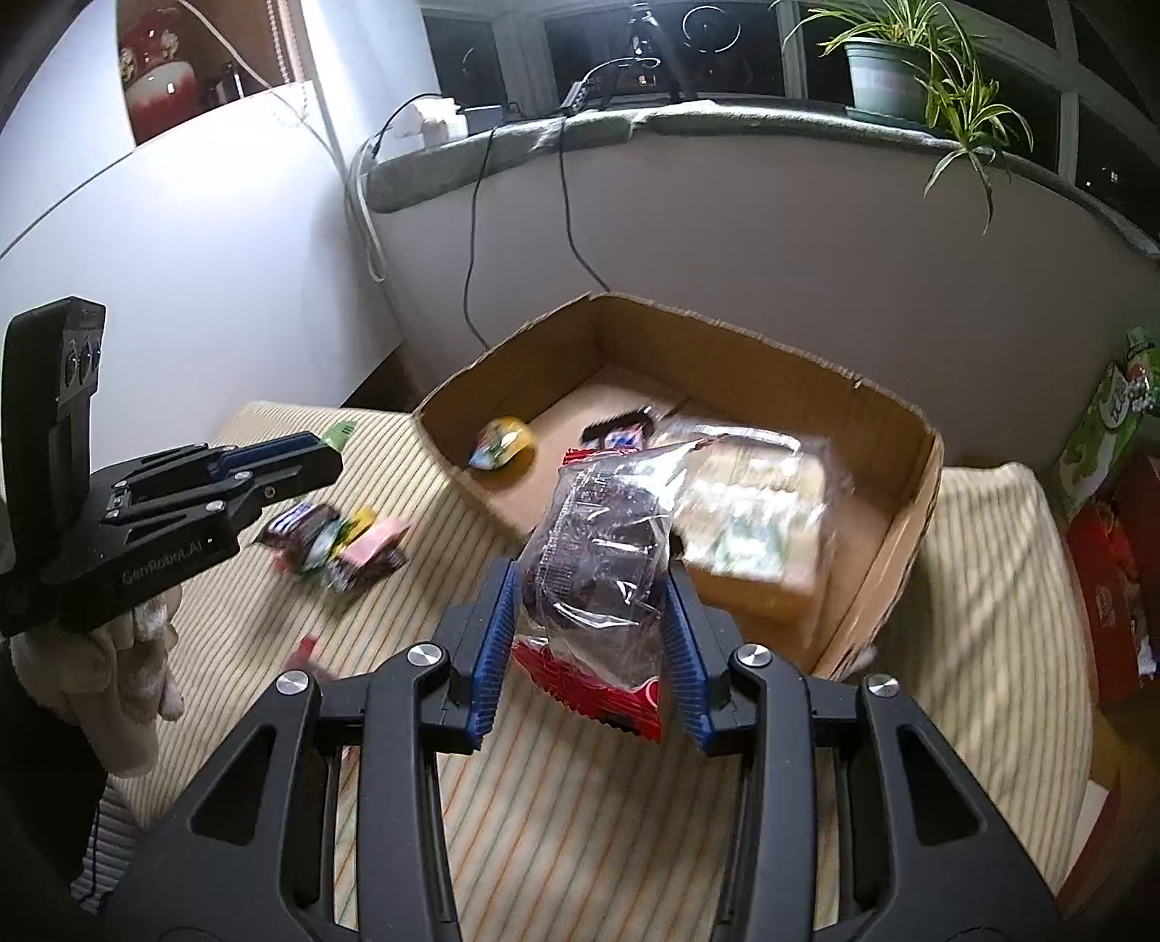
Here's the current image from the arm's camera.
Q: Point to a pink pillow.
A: No pink pillow visible.
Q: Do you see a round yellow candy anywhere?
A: Yes.
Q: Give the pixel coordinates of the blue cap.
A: Can't see any blue cap.
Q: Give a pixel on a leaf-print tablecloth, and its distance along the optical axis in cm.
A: Not in frame.
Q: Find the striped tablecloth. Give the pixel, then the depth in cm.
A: (581, 812), 14 centimetres
